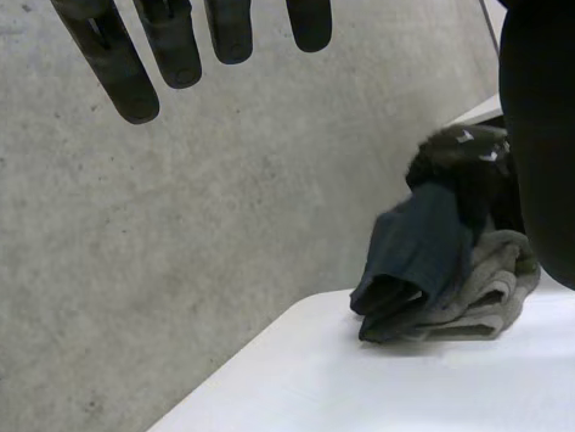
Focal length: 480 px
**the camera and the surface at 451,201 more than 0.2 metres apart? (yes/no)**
Yes.

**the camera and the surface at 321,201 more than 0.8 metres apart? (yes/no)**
Yes.

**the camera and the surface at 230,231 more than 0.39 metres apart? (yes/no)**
Yes.

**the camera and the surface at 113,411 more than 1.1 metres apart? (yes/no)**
No.

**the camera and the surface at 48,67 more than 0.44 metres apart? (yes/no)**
Yes.

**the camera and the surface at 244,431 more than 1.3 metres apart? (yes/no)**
No.

